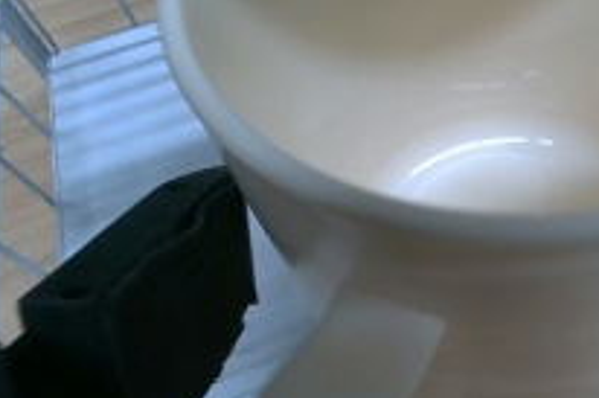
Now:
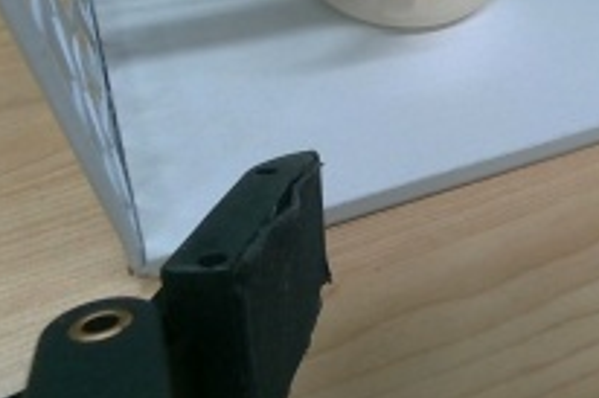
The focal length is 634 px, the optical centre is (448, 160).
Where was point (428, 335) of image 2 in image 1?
out of view
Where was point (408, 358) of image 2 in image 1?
out of view
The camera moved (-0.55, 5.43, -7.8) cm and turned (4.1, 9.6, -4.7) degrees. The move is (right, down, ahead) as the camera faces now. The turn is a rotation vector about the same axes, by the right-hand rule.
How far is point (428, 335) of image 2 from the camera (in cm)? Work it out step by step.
In image 1: out of view, so can't triangulate
Depth by eye ≈ 18.6 cm
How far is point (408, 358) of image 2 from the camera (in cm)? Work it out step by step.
In image 1: out of view, so can't triangulate
Depth by eye ≈ 18.1 cm
